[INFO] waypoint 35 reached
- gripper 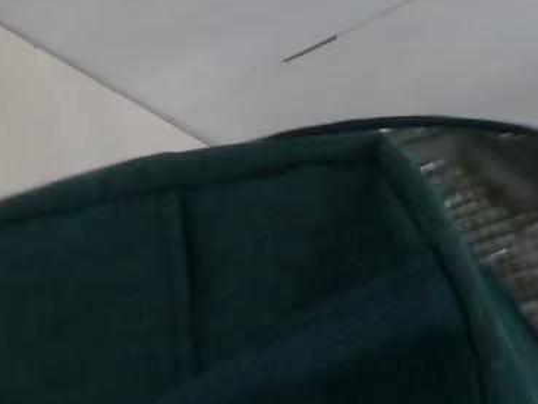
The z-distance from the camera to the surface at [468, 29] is 0.711 m.
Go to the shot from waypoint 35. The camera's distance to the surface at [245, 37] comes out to 0.601 m.
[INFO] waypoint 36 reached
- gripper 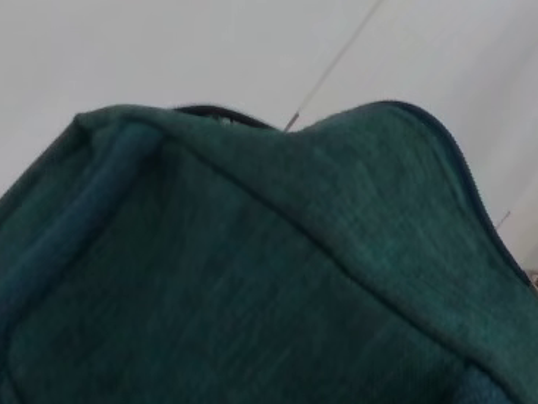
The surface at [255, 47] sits 0.567 m from the camera.
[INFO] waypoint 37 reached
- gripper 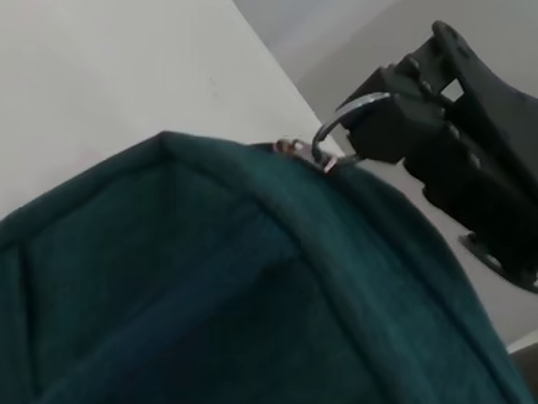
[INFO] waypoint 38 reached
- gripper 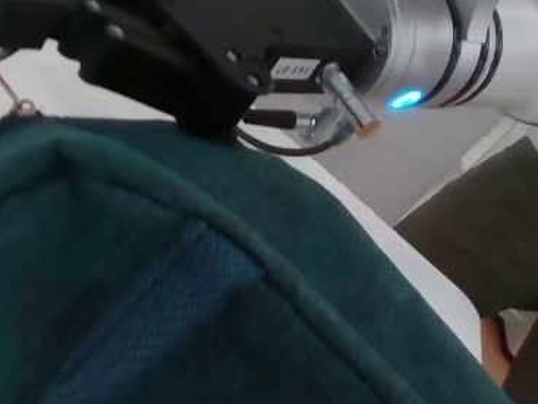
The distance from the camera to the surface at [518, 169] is 1.024 m.
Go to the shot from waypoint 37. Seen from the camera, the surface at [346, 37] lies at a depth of 1.688 m.
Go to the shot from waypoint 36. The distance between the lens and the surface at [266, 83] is 0.604 m.
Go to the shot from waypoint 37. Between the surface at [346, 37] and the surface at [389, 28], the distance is 0.082 m.
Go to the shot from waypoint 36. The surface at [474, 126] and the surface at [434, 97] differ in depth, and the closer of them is the surface at [434, 97].
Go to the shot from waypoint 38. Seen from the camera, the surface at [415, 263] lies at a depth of 0.813 m.
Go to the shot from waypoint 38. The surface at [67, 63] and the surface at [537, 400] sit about 0.651 m from each other.
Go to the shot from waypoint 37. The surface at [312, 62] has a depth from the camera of 1.712 m.
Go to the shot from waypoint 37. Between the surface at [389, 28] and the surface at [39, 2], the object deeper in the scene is the surface at [389, 28].
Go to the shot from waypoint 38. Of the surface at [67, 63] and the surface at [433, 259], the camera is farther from the surface at [433, 259].
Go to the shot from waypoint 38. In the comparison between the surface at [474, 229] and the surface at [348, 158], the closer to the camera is the surface at [474, 229].
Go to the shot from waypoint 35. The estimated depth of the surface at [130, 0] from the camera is 0.514 m.
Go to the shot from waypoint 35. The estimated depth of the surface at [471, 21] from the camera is 0.697 m.
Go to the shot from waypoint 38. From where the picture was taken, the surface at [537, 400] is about 0.994 m away.
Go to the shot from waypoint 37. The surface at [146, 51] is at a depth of 0.644 m.
